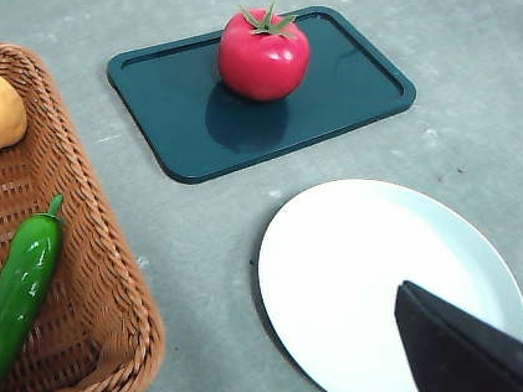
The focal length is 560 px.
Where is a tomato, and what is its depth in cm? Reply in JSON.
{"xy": [263, 57], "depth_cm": 47.9}
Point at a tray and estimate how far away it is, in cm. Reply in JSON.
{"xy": [328, 102], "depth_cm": 53.6}
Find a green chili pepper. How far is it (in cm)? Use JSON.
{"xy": [14, 299], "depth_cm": 33.8}
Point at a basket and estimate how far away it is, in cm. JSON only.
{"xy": [93, 237], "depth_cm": 35.5}
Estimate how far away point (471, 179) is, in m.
0.494
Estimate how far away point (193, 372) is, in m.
0.361
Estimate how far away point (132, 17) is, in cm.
59.8
